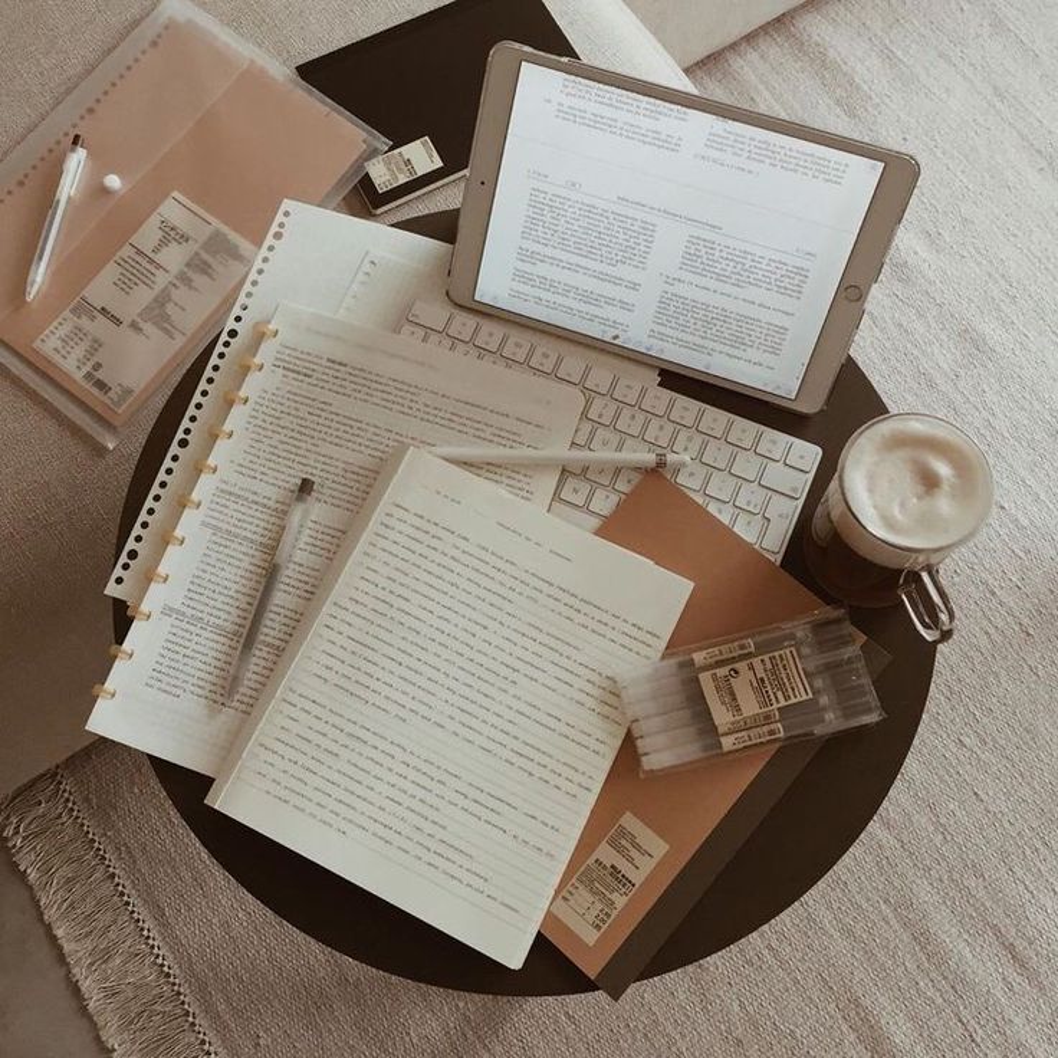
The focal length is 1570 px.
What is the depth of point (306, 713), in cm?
90.1
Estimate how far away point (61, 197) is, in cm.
116.7
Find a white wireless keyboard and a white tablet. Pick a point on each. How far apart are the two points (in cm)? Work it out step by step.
White wireless keyboard: pixel (644, 421), depth ≈ 97.0 cm
White tablet: pixel (673, 224), depth ≈ 94.2 cm
Gap across the image ≈ 11.7 cm
Depth gap = 97.0 - 94.2 = 2.8 cm
Total distance = √(gap across the image² + depth gap²) = √(11.7² + 2.8²) = 12.0 cm
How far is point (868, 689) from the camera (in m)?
0.907
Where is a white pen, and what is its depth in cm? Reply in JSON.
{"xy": [559, 459], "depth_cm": 94.4}
